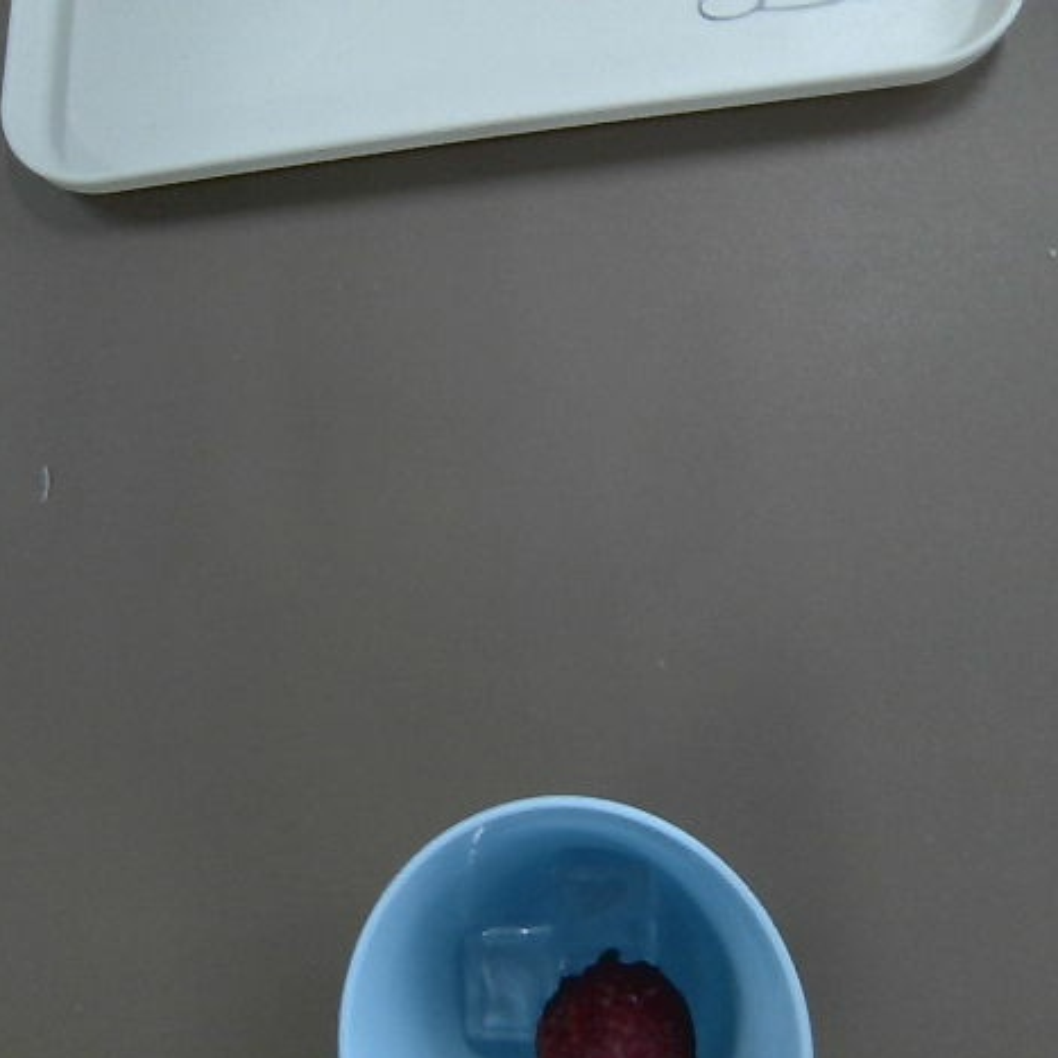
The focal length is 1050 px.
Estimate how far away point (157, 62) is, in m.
0.34
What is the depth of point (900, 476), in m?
0.27
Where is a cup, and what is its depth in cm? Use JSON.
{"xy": [535, 877], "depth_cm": 23.0}
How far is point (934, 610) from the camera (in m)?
0.26
